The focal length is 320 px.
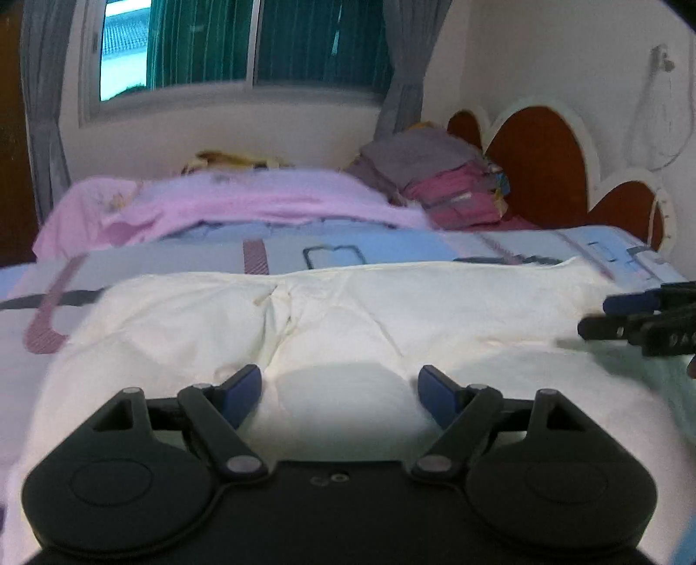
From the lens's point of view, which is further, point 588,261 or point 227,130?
point 227,130

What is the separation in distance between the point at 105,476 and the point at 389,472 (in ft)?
0.196

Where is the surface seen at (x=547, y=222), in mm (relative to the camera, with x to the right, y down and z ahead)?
(889, -292, 1149)

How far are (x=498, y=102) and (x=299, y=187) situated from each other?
1418mm

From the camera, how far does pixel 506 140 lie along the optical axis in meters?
1.273

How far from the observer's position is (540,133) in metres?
1.079

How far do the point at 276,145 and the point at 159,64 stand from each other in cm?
76.4

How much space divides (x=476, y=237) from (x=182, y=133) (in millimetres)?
1433

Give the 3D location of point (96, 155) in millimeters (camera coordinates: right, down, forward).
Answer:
(-1169, -657, 1150)

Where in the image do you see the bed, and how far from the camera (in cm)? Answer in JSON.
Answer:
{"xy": [392, 250], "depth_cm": 38.8}

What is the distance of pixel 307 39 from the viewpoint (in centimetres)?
126.4

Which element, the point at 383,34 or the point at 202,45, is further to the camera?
the point at 383,34

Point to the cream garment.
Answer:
[392,313]

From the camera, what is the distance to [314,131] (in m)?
1.522

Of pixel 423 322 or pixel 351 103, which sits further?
pixel 351 103

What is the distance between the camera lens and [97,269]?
0.982ft

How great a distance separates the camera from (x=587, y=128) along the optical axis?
2.937 feet

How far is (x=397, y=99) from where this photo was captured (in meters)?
1.490

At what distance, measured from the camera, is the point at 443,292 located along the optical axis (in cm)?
20.2
